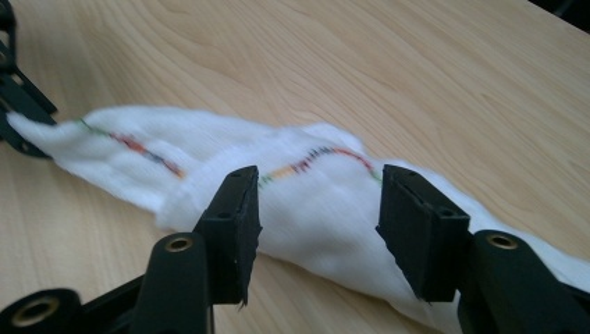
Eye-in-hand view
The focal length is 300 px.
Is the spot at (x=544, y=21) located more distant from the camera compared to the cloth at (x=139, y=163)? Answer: Yes
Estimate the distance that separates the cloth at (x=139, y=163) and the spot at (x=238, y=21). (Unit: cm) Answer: approx 17.4 cm
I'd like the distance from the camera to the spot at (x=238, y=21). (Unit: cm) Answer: The depth is 26.5 cm.
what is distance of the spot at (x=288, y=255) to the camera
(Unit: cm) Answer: About 14.3 cm.
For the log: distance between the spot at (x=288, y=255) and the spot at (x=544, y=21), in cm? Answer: I get 37.4 cm.
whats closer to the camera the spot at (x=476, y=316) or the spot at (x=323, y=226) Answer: Should be the spot at (x=476, y=316).
